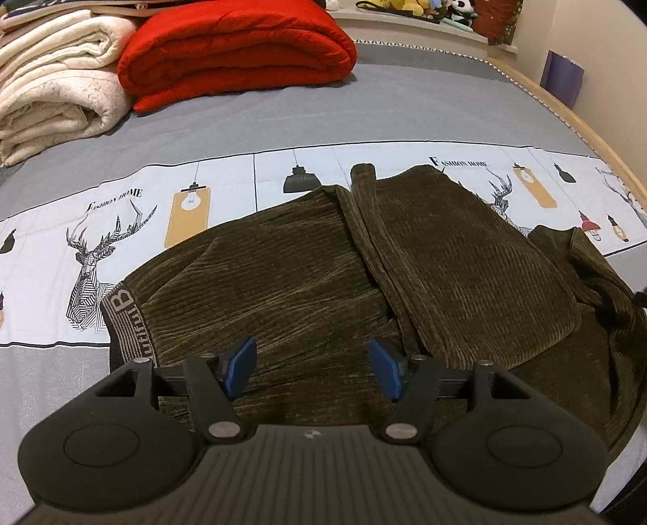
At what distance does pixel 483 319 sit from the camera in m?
0.264

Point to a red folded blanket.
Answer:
(234, 48)

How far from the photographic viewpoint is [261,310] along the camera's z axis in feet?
0.915

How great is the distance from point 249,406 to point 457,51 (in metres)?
1.545

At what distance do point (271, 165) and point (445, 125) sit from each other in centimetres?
40.1

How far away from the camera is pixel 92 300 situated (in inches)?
12.26

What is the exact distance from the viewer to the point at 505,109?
0.680 m

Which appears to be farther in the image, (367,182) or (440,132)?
(440,132)

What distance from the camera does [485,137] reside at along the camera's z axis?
1.811 feet

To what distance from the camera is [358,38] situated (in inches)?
38.34

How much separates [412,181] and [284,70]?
464 millimetres

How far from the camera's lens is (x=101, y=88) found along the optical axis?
1.601ft

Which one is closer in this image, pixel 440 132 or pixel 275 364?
pixel 275 364

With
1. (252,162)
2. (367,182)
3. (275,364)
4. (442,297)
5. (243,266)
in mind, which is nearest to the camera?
(275,364)

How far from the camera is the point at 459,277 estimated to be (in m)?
0.301

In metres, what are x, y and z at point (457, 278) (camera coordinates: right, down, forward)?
(0.152, 0.009, 0.299)

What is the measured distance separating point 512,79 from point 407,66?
1.876 ft

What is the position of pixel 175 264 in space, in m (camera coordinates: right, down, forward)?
(-0.159, -0.007, 0.316)
